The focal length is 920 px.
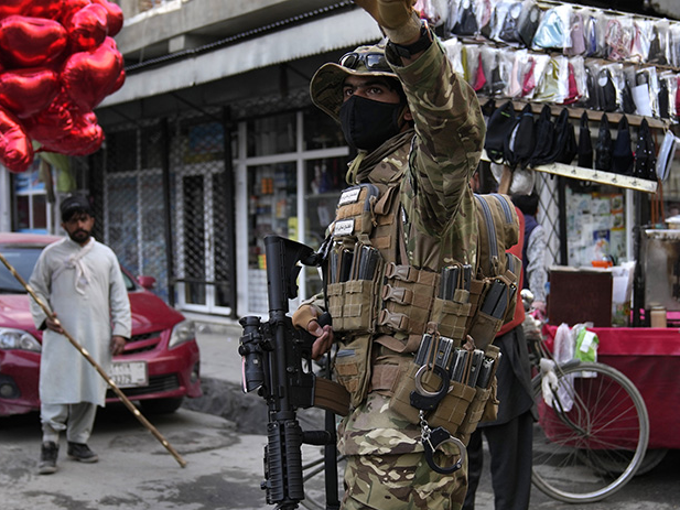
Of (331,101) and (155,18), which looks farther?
(155,18)

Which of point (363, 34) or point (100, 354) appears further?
point (363, 34)

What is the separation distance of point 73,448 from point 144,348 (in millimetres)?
1212

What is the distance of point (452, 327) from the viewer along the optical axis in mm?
2581

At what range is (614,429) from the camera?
5.29 metres

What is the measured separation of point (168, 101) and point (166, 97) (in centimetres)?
7

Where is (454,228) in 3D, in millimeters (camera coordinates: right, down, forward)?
(318, -73, 2575)

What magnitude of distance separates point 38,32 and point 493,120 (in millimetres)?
3192

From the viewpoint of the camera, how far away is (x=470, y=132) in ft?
7.36

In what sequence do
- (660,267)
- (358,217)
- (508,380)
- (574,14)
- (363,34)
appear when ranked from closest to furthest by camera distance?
(358,217) < (508,380) < (660,267) < (574,14) < (363,34)

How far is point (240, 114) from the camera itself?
13041 millimetres

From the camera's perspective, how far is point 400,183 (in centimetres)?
265

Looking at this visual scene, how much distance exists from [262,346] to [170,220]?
39.1 ft

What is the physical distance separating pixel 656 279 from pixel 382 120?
11.5ft

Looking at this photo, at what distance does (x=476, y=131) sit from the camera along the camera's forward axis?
7.40ft

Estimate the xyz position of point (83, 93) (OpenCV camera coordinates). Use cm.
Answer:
(-190, -120, 671)

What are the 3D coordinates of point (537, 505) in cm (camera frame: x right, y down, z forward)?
(109, 139, 512)

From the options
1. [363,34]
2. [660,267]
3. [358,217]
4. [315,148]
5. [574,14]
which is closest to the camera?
[358,217]

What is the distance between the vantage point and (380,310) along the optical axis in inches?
103

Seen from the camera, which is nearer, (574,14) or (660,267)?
(660,267)

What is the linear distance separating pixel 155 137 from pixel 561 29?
9.26 metres

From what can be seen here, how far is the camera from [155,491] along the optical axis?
5396mm

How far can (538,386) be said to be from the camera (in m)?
5.19
